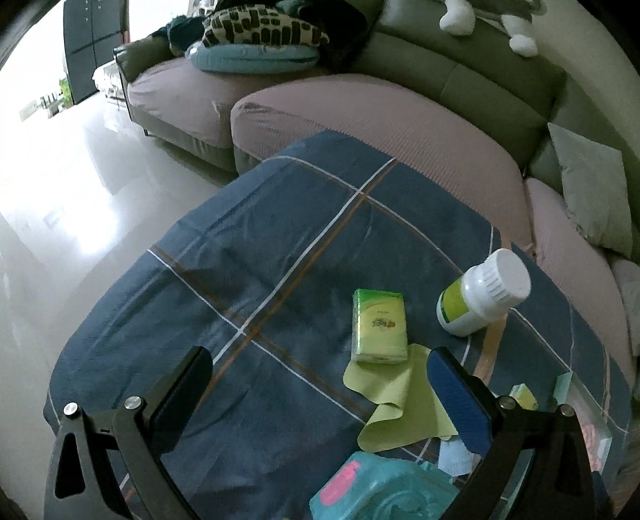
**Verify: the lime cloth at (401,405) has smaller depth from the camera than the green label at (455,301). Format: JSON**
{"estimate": true}

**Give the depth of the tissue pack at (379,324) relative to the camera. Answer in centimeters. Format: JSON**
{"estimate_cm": 20.0}

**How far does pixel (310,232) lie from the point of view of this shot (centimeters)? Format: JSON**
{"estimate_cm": 25.3}

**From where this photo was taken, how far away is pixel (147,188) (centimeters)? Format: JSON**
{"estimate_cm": 87.5}

